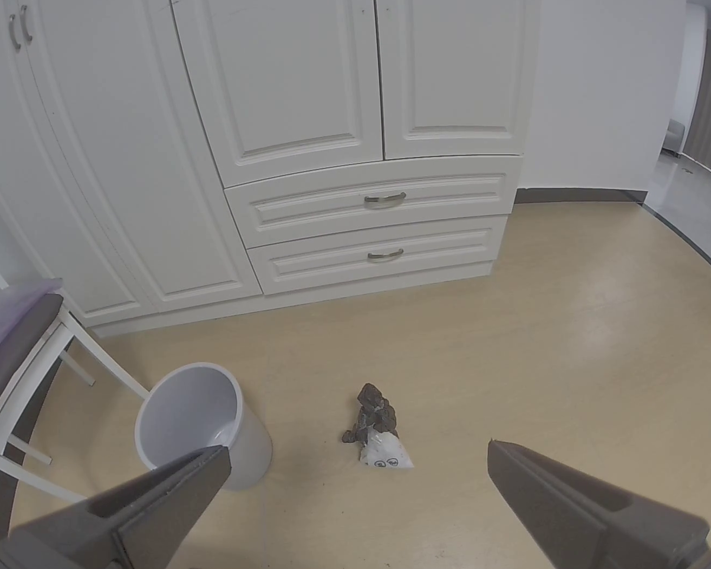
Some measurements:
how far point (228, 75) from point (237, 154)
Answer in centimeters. About 17.6 centimeters.
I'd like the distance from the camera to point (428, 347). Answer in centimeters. About 77.4 centimeters.
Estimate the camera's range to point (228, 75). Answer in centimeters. About 48.4 centimeters.
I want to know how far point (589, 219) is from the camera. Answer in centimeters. About 127.7 centimeters.
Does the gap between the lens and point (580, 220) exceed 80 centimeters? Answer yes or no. Yes.
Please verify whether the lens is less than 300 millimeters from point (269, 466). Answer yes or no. No.
